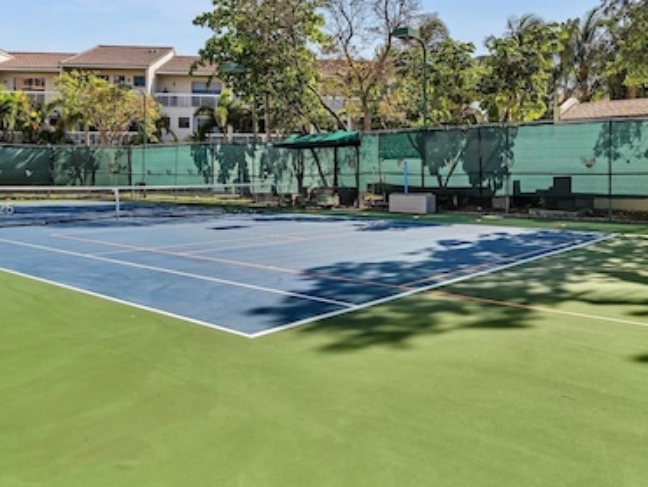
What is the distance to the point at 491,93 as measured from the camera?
1449 inches

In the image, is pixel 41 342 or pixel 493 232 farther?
pixel 493 232

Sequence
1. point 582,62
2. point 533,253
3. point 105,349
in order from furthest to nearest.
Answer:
point 582,62, point 533,253, point 105,349

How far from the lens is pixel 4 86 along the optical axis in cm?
5091

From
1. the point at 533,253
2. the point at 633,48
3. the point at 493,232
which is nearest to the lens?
the point at 533,253

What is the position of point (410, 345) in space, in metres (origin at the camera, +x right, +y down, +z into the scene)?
(0.73, 0.85, 5.11)

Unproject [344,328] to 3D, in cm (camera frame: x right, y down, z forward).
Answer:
(19, 77, 562)

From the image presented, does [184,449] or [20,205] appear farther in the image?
[20,205]

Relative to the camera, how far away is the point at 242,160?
94.3 ft

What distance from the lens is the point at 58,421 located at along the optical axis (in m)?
3.65

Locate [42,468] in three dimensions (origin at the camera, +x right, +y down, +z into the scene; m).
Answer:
(-1.36, 1.08, 3.08)

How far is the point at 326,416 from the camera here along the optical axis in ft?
12.0

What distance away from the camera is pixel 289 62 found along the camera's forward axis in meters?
26.0

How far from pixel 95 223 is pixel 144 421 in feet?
46.3

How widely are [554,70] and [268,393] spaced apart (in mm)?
43632

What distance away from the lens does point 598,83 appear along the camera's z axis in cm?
4422

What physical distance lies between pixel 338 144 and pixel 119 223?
909 cm

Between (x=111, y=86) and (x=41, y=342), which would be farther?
(x=111, y=86)

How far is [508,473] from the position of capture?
2.94 metres

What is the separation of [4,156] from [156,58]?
1151 inches

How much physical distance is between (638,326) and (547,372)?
5.77 feet

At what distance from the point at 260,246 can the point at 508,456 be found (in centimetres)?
888

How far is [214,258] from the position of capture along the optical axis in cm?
999
